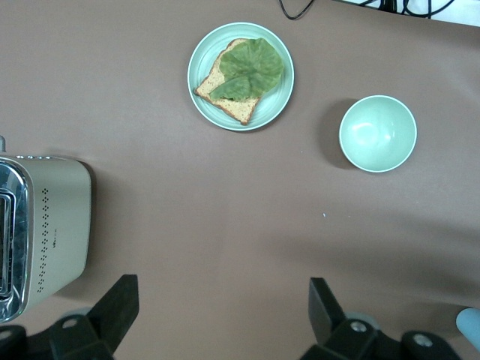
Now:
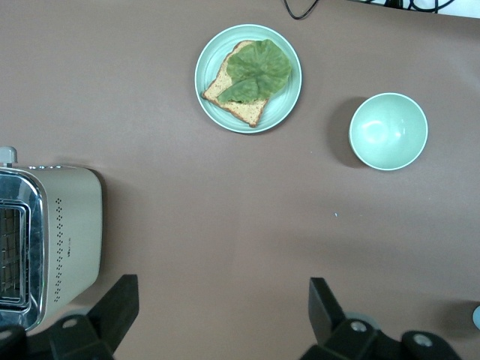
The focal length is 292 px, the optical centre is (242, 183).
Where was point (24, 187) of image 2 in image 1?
[10, 175]
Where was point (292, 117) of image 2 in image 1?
[284, 116]
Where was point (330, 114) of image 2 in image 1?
[321, 114]
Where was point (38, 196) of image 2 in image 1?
[24, 186]
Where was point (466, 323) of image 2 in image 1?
[450, 326]
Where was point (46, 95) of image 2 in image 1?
[38, 86]
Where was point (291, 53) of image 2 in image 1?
[284, 53]
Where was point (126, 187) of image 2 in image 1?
[116, 180]
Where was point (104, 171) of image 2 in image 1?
[94, 164]
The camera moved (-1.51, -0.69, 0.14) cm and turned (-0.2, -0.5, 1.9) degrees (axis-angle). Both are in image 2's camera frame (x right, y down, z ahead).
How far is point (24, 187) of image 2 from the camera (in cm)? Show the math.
Match in image 1: (10, 175)
Lens distortion: small
Corrected for the turn = (10, 175) rotated by (0.2, 0.5, -1.9) degrees = (14, 182)
Shift in x = 14 - 24 = -10 px
Pixels from centre = 14 - 242 = -228 px
Depth = (focal length × move right - pixels from centre × move ahead) / shift = (292 × (-1.51) - (-228) × 0.14) / (-10) = (-440.92 - (-31.92)) / (-10) = -409 / (-10) = 40.9 cm
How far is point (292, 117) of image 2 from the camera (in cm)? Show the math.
Match in image 1: (284, 116)
Lens distortion: small
Corrected for the turn = (284, 116) rotated by (0.2, 0.5, -1.9) degrees = (284, 113)
Shift in x = 284 - 292 = -8 px, too small to triangulate
Depth ≈ 55.8 cm
